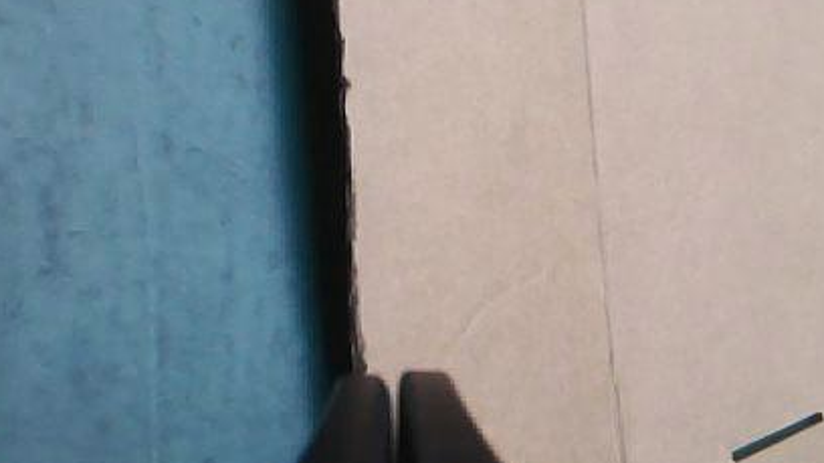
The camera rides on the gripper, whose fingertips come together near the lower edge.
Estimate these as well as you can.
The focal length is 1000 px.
the box at 719,114 offset from fingertips along pointing direction:
21.3 centimeters
lateral gap from the gripper to the box at 719,114:
right 10.9 centimeters
